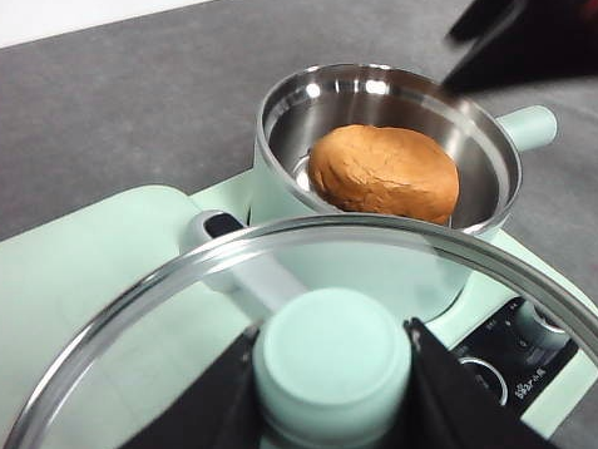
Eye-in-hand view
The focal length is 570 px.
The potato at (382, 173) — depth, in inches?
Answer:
12.6 inches
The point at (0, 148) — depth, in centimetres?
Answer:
47.9 centimetres
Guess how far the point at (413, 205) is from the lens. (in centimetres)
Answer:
31.8 centimetres
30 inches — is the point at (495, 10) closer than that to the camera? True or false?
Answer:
true
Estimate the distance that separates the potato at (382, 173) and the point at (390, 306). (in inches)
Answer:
5.3 inches
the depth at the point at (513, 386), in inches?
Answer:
12.9 inches
